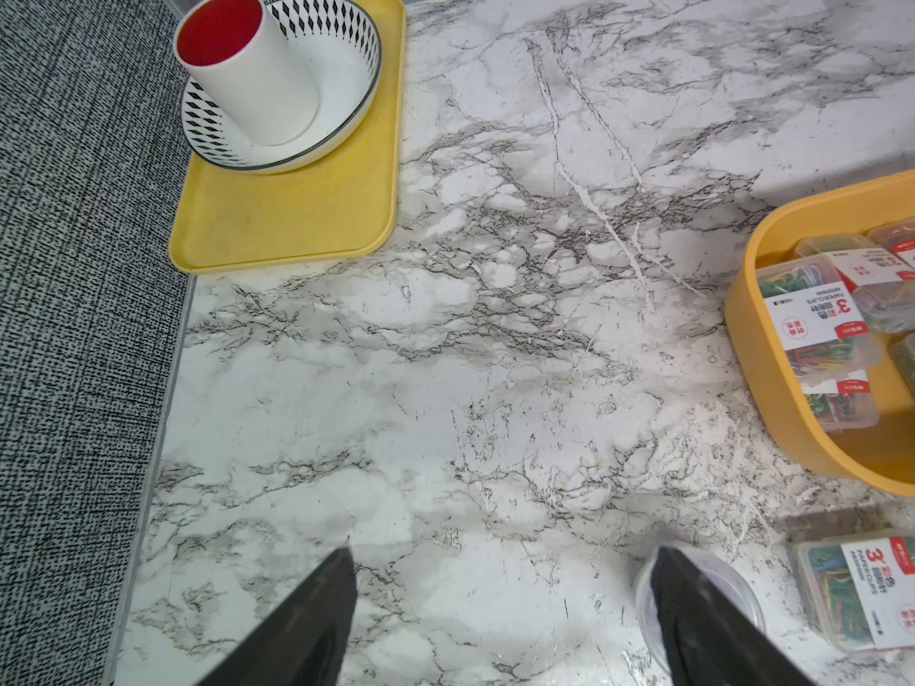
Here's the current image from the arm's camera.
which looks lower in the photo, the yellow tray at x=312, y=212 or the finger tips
the finger tips
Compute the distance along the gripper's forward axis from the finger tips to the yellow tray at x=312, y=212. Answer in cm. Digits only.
30.6
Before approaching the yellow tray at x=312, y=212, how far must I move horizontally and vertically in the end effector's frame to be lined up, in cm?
17.1 to the left, then 3.4 up
